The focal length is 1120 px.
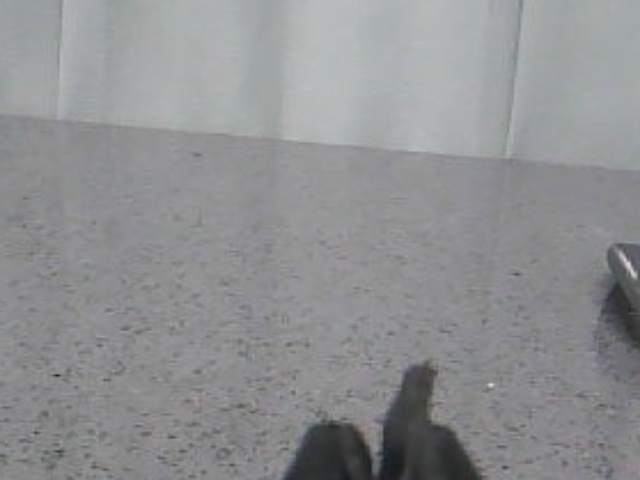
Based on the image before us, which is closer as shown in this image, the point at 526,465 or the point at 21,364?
the point at 526,465

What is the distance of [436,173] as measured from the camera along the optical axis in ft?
2.397

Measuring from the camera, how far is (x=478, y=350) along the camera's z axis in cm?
44.7

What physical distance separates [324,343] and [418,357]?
0.038 m

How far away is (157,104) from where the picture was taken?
794mm

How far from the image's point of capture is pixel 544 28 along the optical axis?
29.59 inches

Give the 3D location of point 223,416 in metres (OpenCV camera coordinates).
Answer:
(-0.032, 0.059, 0.381)

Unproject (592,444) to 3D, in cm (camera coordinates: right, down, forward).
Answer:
(9.2, 6.9, 37.4)

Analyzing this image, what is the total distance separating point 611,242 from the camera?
606 mm

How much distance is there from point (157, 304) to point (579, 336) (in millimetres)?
178

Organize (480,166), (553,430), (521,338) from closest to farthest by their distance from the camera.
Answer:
1. (553,430)
2. (521,338)
3. (480,166)

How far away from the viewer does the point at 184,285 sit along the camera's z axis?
50.0 centimetres

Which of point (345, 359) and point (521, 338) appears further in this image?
point (521, 338)

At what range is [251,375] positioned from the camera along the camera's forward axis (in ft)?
1.351

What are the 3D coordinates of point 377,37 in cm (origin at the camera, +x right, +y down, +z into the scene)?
(3.9, -13.7, 76.5)

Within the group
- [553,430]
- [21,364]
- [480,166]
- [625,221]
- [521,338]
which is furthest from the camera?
[480,166]

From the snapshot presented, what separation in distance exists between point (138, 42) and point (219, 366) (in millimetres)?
413

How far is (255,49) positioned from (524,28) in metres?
0.183

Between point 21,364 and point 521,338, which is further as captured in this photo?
point 521,338

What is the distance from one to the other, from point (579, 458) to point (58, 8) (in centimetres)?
53.8

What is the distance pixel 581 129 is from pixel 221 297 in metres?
0.377

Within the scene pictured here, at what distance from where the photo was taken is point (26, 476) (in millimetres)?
337

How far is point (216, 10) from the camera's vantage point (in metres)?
0.769
